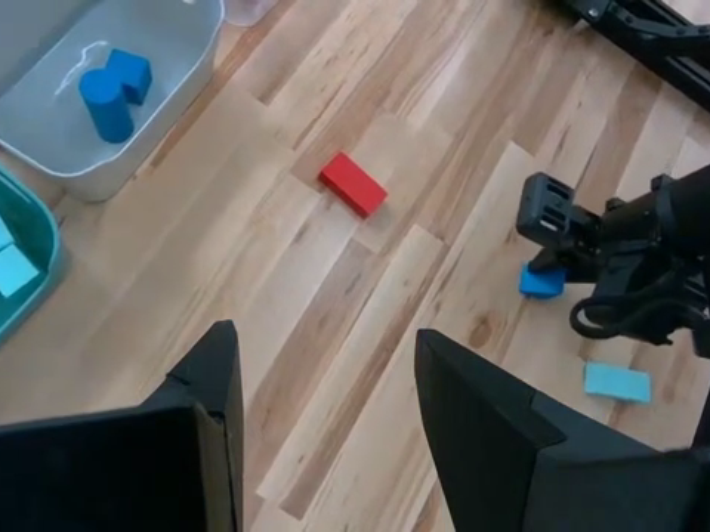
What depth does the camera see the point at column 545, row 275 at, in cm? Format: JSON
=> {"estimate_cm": 47.0}
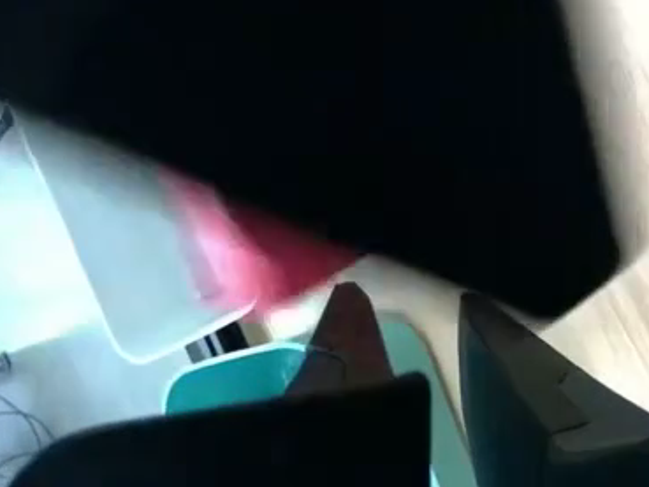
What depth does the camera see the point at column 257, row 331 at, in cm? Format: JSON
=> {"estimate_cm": 38.9}
